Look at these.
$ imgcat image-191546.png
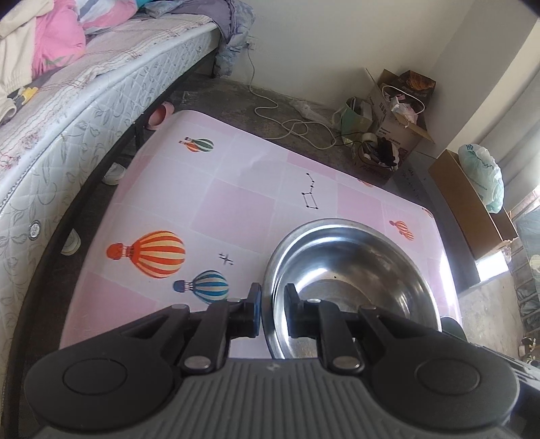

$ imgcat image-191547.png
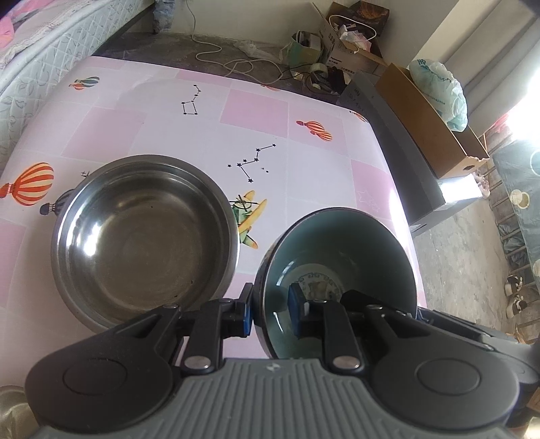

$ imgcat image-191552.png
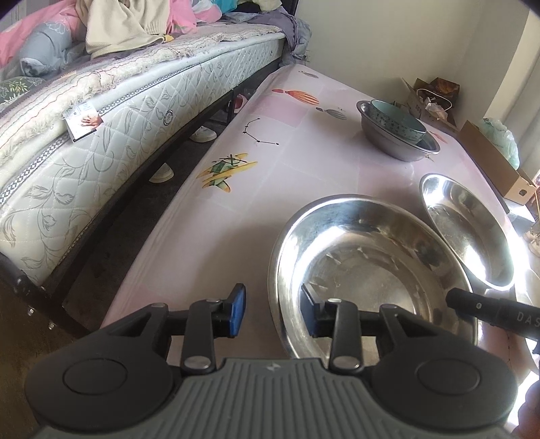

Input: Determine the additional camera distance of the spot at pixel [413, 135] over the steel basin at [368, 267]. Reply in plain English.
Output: Along the viewing axis, the spot at pixel [413, 135] lies beyond the steel basin at [368, 267] by 0.147 m.
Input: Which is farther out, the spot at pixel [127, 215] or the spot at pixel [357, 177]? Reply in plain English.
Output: Of the spot at pixel [127, 215] and the spot at pixel [357, 177], the more remote from the camera is the spot at pixel [127, 215].
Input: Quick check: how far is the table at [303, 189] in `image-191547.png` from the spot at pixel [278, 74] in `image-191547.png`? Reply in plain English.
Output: Taking depth into account, the table at [303, 189] in `image-191547.png` and the spot at pixel [278, 74] in `image-191547.png` are 1.223 m apart.
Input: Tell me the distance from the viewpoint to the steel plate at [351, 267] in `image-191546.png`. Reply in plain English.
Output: The photo places the steel plate at [351, 267] in `image-191546.png` at a depth of 0.194 m.
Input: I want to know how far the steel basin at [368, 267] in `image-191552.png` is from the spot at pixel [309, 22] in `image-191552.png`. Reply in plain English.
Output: The estimated distance from the spot at pixel [309, 22] in `image-191552.png` to the steel basin at [368, 267] in `image-191552.png` is 1.955 m.
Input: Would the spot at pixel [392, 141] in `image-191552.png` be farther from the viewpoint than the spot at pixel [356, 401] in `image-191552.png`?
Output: yes
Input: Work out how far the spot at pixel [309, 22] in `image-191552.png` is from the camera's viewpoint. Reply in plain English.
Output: From where the picture was taken, the spot at pixel [309, 22] in `image-191552.png` is about 1.374 m away.
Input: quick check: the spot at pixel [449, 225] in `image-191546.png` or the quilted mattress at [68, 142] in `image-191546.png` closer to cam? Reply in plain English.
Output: In the comparison between the spot at pixel [449, 225] in `image-191546.png` and the quilted mattress at [68, 142] in `image-191546.png`, the closer to the camera is the quilted mattress at [68, 142] in `image-191546.png`.
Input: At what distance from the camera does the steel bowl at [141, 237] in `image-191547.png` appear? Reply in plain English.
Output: The camera is separated from the steel bowl at [141, 237] in `image-191547.png` by 0.224 m.
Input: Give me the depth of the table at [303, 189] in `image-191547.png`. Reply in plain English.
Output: The distance from the camera to the table at [303, 189] in `image-191547.png` is 0.317 m.
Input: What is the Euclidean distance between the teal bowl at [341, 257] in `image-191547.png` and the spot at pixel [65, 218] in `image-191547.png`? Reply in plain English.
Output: The teal bowl at [341, 257] in `image-191547.png` and the spot at pixel [65, 218] in `image-191547.png` sit about 0.236 m from each other.
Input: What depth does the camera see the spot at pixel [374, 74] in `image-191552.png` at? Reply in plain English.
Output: The camera sees the spot at pixel [374, 74] in `image-191552.png` at a depth of 1.532 m.
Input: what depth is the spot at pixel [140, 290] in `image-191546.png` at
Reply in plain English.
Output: The camera is separated from the spot at pixel [140, 290] in `image-191546.png` by 0.244 m.
